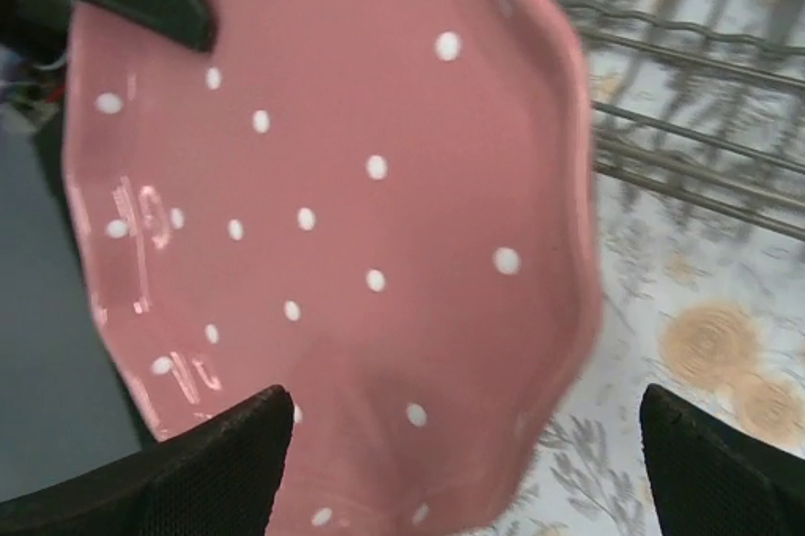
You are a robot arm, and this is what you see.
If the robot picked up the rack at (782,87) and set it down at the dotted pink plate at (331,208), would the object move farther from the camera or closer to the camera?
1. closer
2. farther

1

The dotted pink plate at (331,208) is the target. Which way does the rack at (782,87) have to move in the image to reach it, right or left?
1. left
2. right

1

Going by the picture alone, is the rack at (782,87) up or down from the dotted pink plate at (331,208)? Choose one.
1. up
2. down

1

